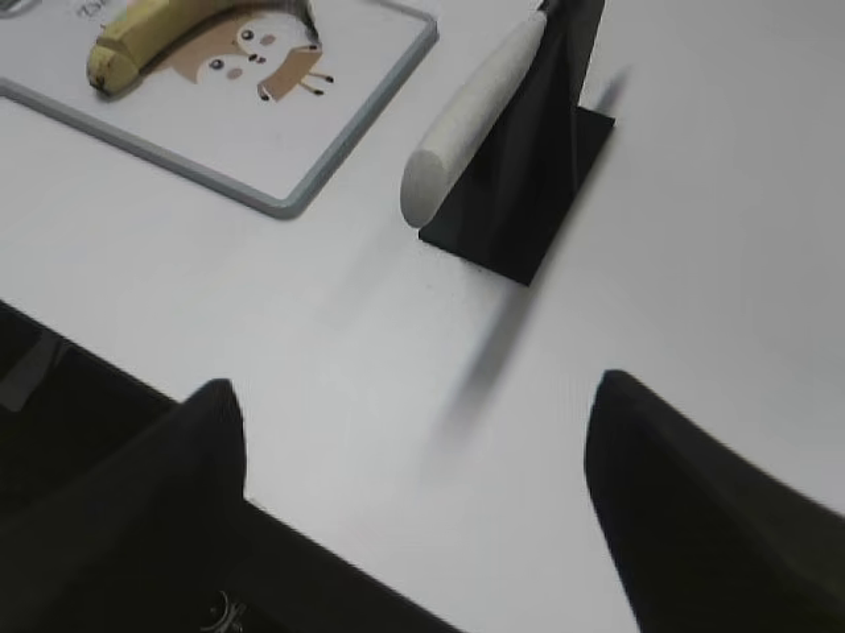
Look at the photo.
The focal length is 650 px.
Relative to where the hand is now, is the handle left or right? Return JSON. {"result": "right"}
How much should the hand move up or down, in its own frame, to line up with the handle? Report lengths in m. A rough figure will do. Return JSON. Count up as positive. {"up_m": 0.03}
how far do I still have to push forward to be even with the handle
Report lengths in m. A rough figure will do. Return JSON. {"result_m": 0.17}
